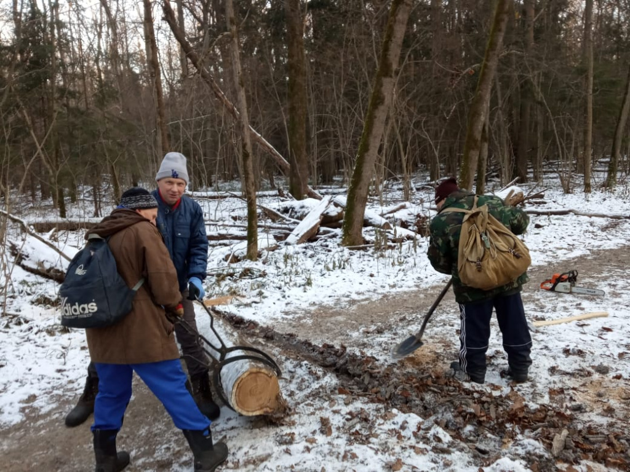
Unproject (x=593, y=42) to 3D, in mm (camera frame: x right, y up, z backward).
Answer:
(11254, 7847, -16906)

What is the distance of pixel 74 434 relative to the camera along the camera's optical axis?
3355 millimetres

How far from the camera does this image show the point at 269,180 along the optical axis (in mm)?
26500

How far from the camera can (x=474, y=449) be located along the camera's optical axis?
2.70 m

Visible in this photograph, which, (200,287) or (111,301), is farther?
(200,287)

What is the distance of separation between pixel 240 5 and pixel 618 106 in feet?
63.4

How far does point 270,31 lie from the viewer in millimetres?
17891

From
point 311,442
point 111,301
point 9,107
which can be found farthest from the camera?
point 9,107

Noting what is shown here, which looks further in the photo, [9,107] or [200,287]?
[9,107]

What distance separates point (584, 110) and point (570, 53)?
172 inches

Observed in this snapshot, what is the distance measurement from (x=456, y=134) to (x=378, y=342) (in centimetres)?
2233

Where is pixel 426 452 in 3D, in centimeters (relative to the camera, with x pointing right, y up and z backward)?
(72, -140, -270)

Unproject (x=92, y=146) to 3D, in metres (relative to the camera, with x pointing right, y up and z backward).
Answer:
(-8.42, 3.39, -15.84)

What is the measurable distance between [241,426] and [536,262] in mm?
6778

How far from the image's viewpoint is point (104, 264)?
2.40 meters

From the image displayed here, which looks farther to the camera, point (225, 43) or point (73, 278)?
point (225, 43)

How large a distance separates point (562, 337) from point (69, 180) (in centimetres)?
1698

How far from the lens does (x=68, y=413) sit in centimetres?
359

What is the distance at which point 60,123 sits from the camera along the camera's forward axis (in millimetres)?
15820

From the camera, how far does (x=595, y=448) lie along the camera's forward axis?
8.60ft

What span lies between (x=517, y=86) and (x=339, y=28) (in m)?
9.27

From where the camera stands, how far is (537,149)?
2277 cm

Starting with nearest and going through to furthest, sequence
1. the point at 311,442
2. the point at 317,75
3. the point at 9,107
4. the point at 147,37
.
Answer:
the point at 311,442
the point at 147,37
the point at 9,107
the point at 317,75
